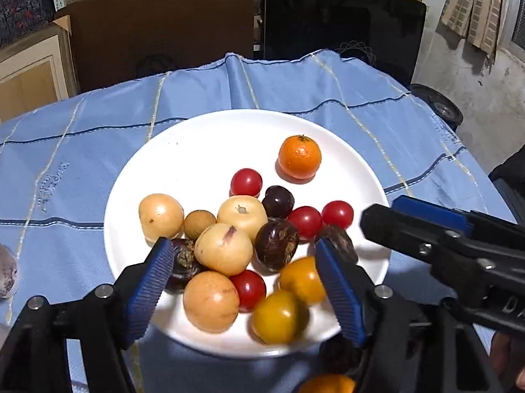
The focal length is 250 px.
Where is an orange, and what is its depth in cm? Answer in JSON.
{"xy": [299, 157], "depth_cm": 24.1}
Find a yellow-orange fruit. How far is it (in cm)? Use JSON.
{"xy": [280, 316], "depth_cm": 13.6}
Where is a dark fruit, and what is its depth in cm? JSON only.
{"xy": [342, 353], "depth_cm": 13.5}
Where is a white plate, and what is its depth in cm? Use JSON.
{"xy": [205, 130], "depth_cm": 28.4}
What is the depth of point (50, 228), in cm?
21.4
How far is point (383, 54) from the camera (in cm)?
110.2
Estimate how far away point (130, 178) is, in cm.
22.8
